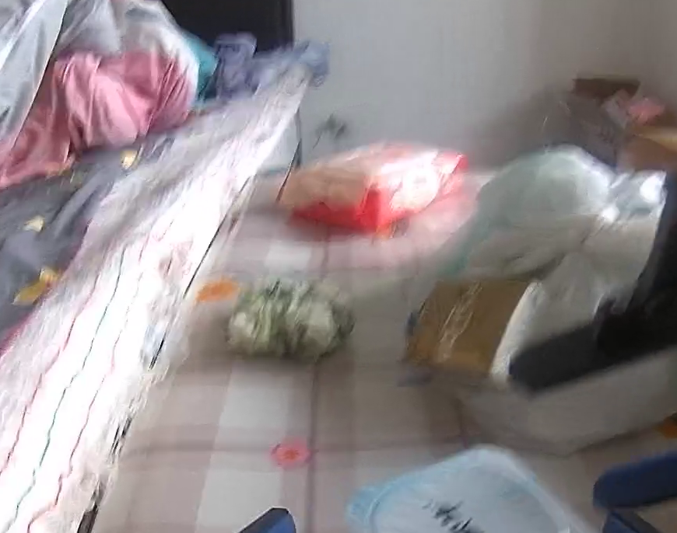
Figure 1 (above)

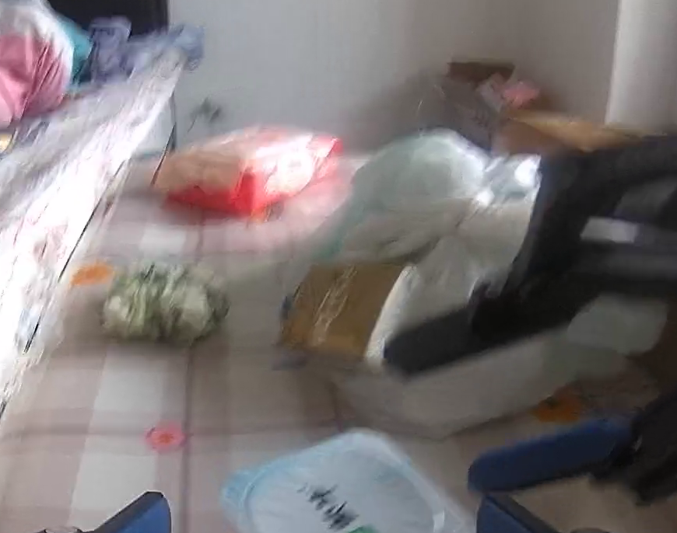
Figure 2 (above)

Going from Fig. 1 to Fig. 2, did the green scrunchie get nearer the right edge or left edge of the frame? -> left edge
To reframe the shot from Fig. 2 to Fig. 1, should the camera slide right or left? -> left
